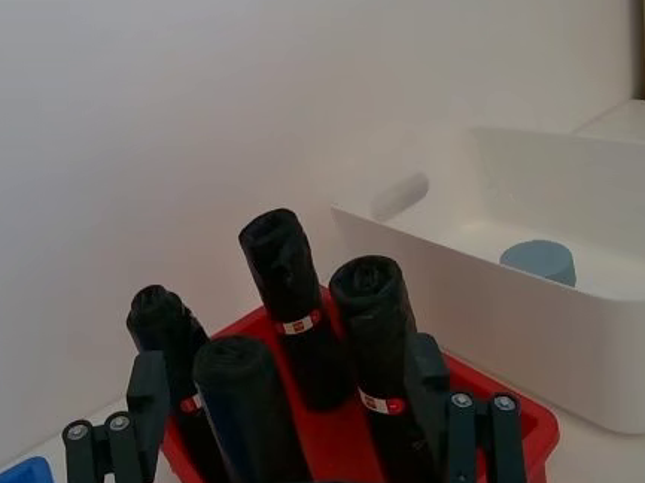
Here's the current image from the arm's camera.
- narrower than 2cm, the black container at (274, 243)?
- nope
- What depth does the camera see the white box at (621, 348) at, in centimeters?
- The camera is 32.5cm from the white box at (621, 348).
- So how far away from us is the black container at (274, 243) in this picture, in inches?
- That's 15.4in.
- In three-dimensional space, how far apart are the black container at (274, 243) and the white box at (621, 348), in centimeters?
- Estimated: 21.0cm.
